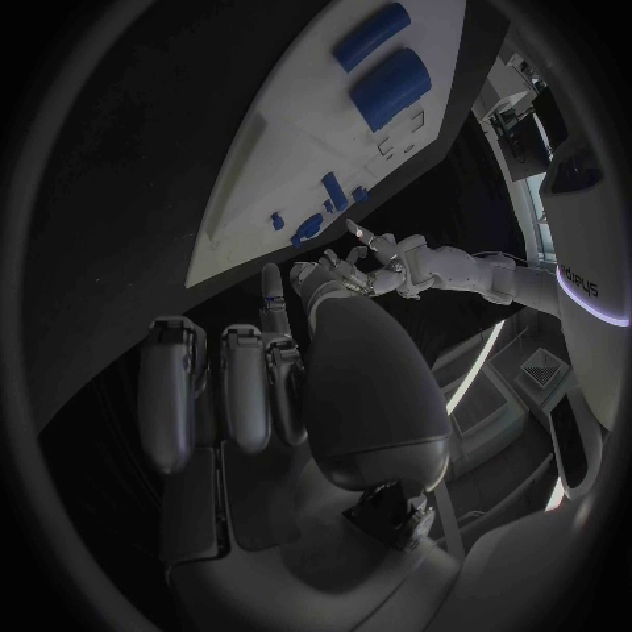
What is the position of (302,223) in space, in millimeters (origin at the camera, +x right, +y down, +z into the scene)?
(-17, -136, 310)

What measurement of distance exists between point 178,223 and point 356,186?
0.288 metres

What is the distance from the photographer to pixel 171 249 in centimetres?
13.6

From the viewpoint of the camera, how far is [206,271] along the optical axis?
0.710 ft

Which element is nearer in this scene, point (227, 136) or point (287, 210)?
point (227, 136)

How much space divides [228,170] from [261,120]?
0.039m

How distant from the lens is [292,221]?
267 millimetres

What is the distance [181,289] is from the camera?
21.1 centimetres

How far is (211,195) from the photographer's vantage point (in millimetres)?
119

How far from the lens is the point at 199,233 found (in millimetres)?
147

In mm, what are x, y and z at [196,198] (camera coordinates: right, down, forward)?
(-91, -75, 113)

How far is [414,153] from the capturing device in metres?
0.274

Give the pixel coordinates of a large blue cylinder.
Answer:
(390, 86)

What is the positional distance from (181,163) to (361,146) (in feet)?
0.652

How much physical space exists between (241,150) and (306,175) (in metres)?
0.078

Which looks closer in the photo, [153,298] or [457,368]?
[153,298]

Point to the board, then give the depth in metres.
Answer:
(277,173), 0.124 metres

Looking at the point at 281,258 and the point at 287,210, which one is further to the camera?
the point at 281,258

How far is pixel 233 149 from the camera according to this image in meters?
0.093
